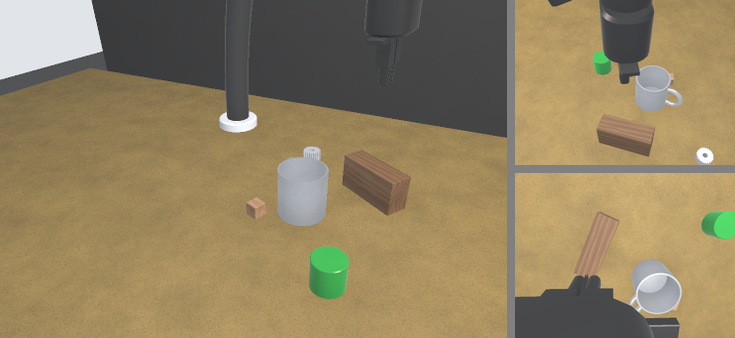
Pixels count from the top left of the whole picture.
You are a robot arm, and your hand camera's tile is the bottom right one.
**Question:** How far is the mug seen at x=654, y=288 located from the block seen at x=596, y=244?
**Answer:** Approximately 6.4 inches

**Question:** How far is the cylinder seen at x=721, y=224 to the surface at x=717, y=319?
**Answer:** Approximately 9.0 inches

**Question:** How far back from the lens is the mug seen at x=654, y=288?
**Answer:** Approximately 14.1 inches

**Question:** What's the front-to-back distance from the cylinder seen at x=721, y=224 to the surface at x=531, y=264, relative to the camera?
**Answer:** Approximately 1.8 inches

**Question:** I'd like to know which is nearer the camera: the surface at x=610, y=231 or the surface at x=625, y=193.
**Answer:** The surface at x=610, y=231

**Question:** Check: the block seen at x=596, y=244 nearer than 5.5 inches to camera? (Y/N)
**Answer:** N

